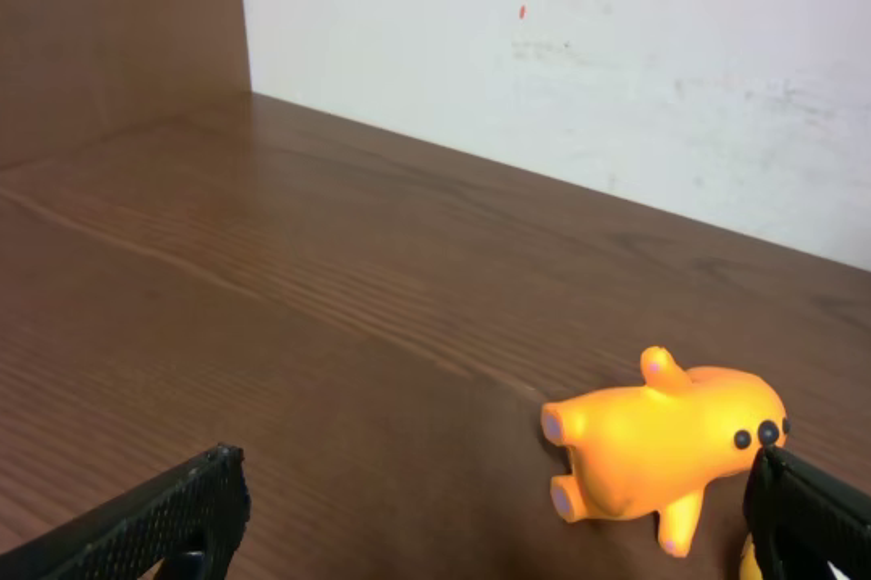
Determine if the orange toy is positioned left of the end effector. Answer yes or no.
No.
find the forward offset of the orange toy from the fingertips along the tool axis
Along the tool axis, the orange toy sits beyond the tool tip by 12.0 centimetres.
